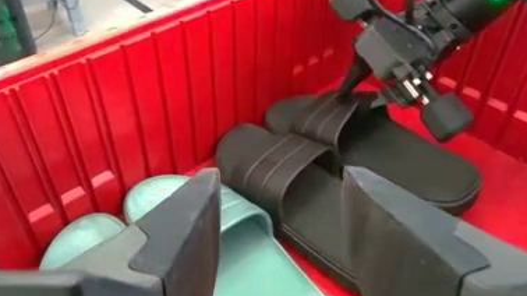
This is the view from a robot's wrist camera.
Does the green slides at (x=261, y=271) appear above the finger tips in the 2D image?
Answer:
no
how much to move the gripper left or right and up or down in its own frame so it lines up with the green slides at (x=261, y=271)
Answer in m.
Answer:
0.005 m right and 0.220 m down
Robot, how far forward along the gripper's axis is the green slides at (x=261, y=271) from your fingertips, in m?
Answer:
0.235 m
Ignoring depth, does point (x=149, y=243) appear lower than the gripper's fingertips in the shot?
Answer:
yes
